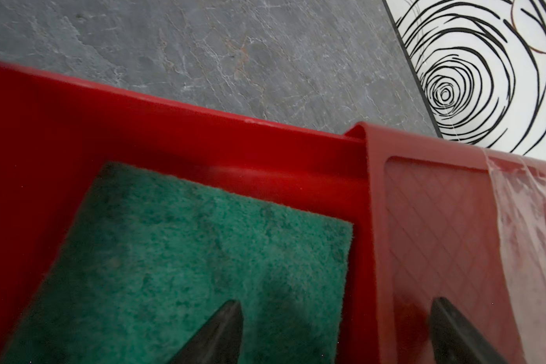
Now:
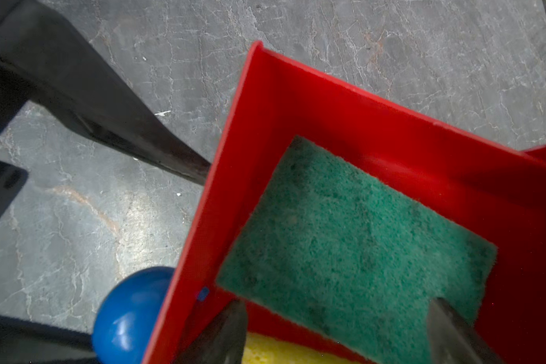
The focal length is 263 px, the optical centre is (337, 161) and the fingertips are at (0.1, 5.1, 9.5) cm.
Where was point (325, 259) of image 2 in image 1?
[167, 295]
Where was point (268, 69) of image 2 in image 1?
[4, 85]
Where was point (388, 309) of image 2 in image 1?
[254, 320]
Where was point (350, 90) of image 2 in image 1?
[137, 98]
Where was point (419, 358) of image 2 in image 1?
[295, 356]
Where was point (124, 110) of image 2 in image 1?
out of view
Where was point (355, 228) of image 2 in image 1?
[201, 249]
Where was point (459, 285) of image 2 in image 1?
[323, 269]
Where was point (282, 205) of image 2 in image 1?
[95, 249]
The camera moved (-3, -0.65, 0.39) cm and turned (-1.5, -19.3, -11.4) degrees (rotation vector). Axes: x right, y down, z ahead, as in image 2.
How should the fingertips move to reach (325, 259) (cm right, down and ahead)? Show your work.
In image 1: (167, 295)
Lens distortion: small
Corrected for the turn = (167, 295) rotated by (1.5, 19.3, 11.4) degrees = (256, 245)
Parallax in x = 256 - 325 = -69 px
Pixels from centre = 256 - 337 = -81 px
Depth = (focal length · move right - pixels from centre · move ahead) / parallax = (263 · (-3) - (-81) · 0.39) / (-69) = (-789 - (-31.59)) / (-69) = -757.41 / (-69) = 11.0 cm
Right of the camera ≈ -0.5 cm
Down from the camera ≈ 3.9 cm
Offset = (right, down, depth) - fingertips = (-0.5, 3.9, 11.0) - (0.1, 5.1, 9.5) = (-0.6, -1.2, 1.5) cm
Between the fingers? no
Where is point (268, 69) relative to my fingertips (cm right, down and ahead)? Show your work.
In image 1: (4, 85)
Lens distortion: small
Corrected for the turn = (4, 85) rotated by (1.5, 19.3, 11.4) degrees = (183, 58)
Parallax in x = 183 - 268 = -85 px
Pixels from centre = 183 - 337 = -154 px
Depth = (focal length · move right - pixels from centre · move ahead) / parallax = (263 · (-3) - (-154) · 0.39) / (-85) = (-789 - (-60.06)) / (-85) = -728.94 / (-85) = 8.6 cm
Right of the camera ≈ -2.3 cm
Down from the camera ≈ -2.8 cm
Offset = (right, down, depth) - fingertips = (-2.3, -2.8, 8.6) - (0.1, 5.1, 9.5) = (-2.4, -7.9, -0.9) cm
Between the fingers? no
